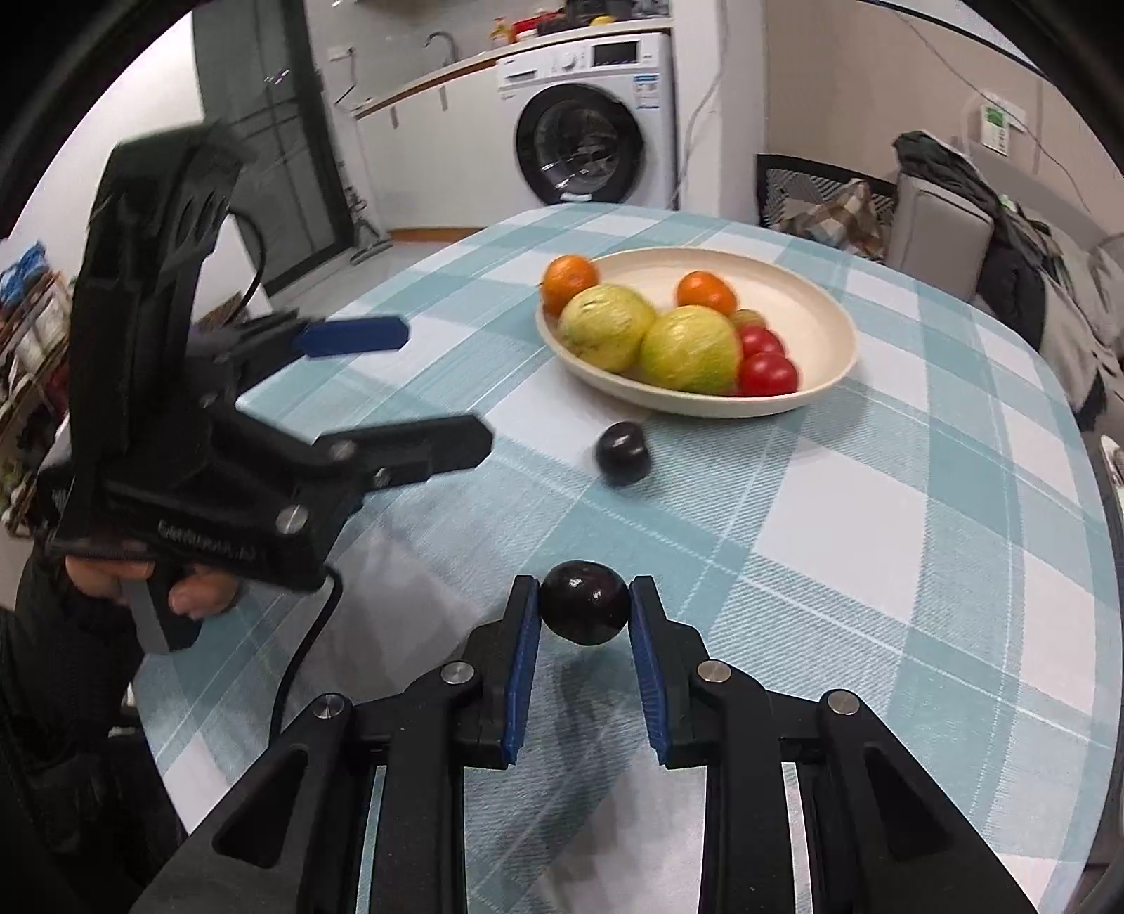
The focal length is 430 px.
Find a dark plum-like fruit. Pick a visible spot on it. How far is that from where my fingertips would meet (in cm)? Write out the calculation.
Where the fingertips would meet: at (585, 604), depth ≈ 12.9 cm
Dark plum-like fruit: at (583, 597), depth ≈ 11.1 cm
Ahead = object depth - fingertip depth = 11.1 - 12.9 = -1.8 cm
Right of the fingertips ≈ -0.1 cm
Down from the fingertips ≈ -0.7 cm
Distance = sqrt(ahead^2 + right^2 + down^2) = sqrt((-1.8)^2 + (-0.1)^2 + (-0.7)^2) = 1.9 cm
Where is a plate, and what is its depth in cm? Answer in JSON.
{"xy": [813, 325], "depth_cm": 24.2}
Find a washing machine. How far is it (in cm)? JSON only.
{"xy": [587, 119], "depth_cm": 102.1}
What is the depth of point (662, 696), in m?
0.073
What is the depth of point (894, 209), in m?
0.951
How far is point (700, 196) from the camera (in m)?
1.037
